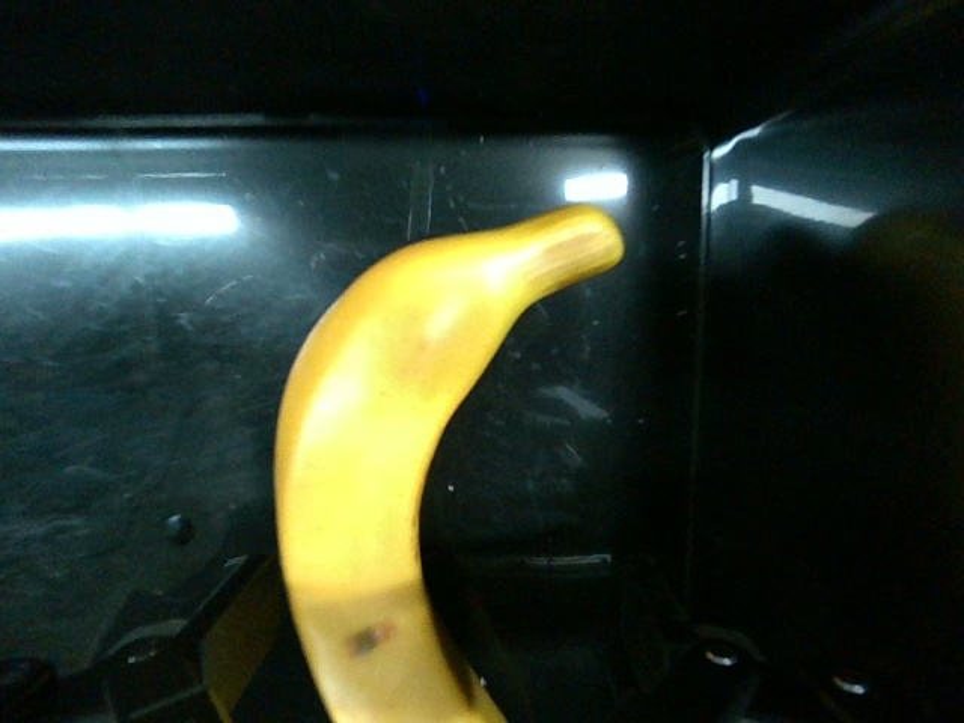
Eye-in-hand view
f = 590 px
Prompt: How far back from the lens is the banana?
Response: 12.1 centimeters

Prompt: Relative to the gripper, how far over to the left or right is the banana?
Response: left: 0.9 centimeters

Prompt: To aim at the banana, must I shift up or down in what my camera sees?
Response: up

